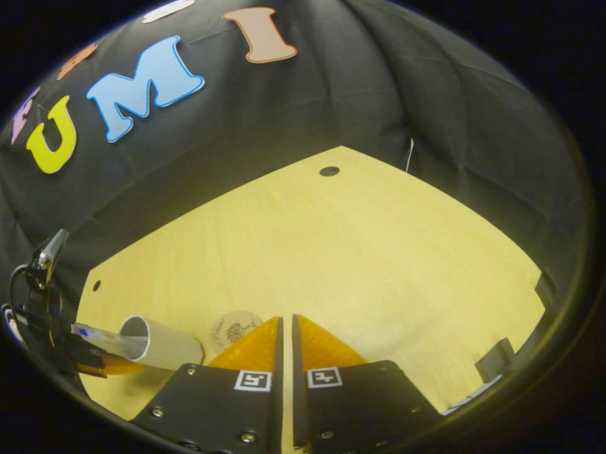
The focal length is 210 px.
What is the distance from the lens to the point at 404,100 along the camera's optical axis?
0.468m

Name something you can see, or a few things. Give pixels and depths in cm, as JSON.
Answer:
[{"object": "cup", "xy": [168, 347], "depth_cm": 15.6}]

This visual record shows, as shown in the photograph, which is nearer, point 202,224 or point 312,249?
point 312,249

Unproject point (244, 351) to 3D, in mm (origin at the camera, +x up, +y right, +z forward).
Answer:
(-76, -29, 85)

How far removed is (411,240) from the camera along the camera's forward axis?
0.311m

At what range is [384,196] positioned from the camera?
16.63 inches

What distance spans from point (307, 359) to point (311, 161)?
0.662 metres

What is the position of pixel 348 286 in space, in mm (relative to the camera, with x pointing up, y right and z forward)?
(-97, 67, 276)

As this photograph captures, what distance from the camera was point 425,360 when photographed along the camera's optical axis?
0.516ft

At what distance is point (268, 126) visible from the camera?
1.740ft

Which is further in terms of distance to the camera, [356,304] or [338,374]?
[356,304]

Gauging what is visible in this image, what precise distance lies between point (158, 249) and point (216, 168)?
31.9 centimetres

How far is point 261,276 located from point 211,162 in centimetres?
41.8

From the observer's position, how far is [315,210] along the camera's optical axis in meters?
0.439

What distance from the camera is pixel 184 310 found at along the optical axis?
0.284m

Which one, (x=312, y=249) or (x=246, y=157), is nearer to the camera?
(x=312, y=249)

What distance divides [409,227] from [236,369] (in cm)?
35.8

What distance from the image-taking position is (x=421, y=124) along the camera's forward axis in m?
0.476
